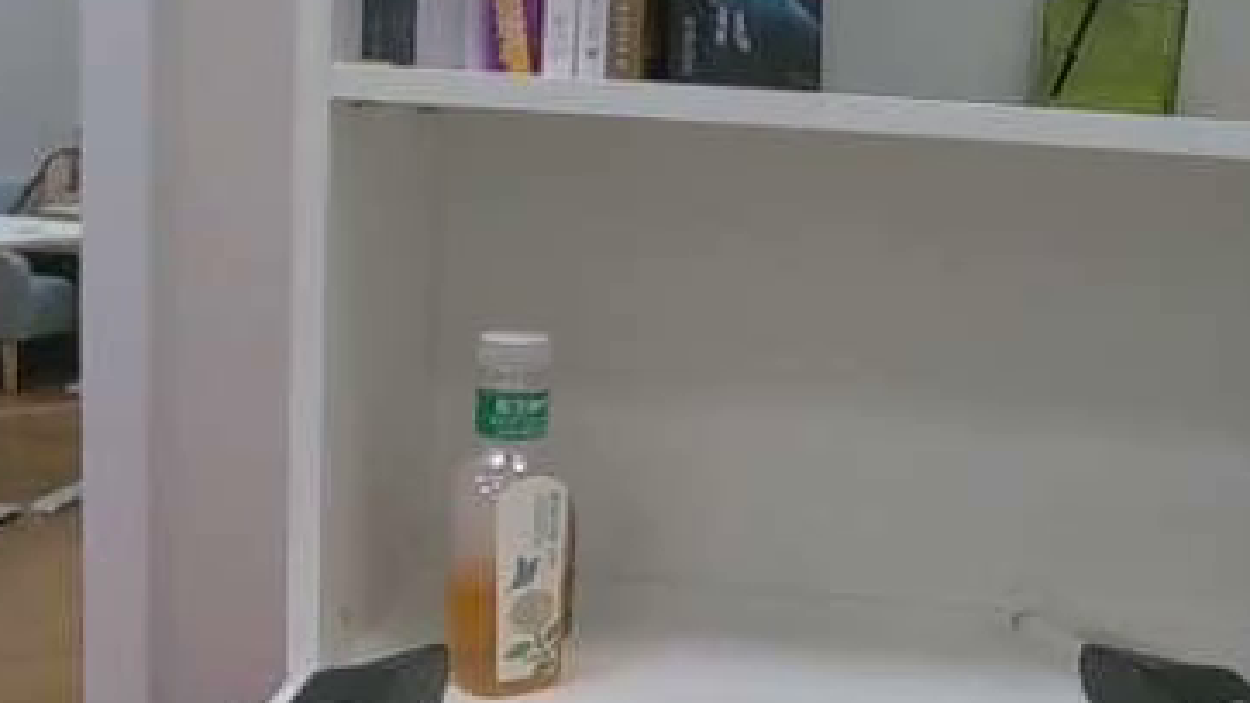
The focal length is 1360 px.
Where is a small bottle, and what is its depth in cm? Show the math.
Position in the image: (511, 504)
Endpoints: (509, 332), (509, 694)
Span in pixels = 694 - 332 = 362 px
True span ≈ 19.7 cm
Distance from the camera = focal length × true span / span in pixels = 1360 × 19.7 / 362 = 74.0 cm
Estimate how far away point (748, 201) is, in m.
0.905
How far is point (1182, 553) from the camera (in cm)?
92.1
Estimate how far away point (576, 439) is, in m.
0.937
